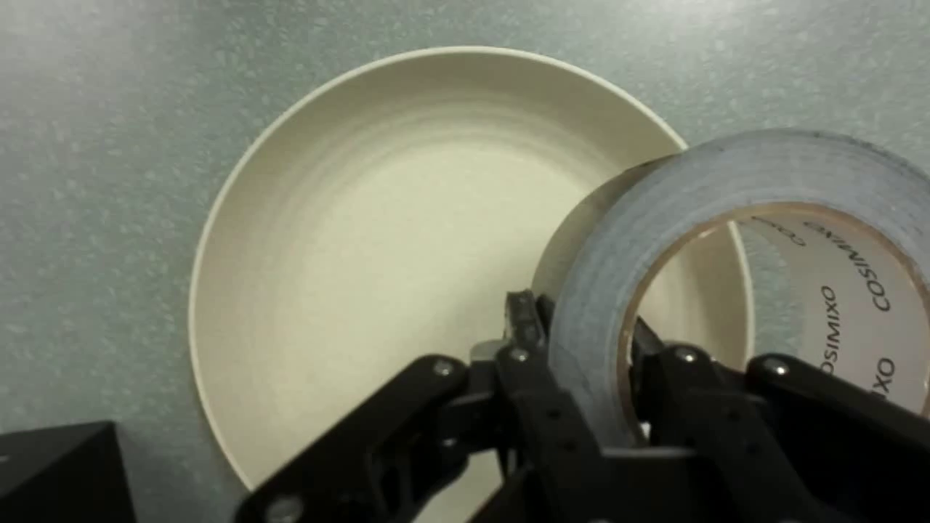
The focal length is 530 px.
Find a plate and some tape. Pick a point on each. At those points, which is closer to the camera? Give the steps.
Plate: pixel (398, 197), depth: about 26.3 cm
Tape: pixel (825, 193), depth: about 13.1 cm
Depths: 13.1 < 26.3
Closer: tape
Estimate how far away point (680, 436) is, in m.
0.106
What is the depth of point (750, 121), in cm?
26.4
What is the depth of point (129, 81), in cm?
26.2
